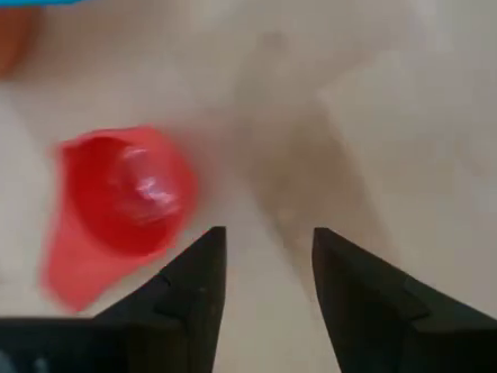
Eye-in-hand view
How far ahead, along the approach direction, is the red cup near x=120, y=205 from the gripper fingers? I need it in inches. Around 2.5 inches to go.
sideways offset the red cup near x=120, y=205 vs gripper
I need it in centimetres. 6.6 centimetres to the left.
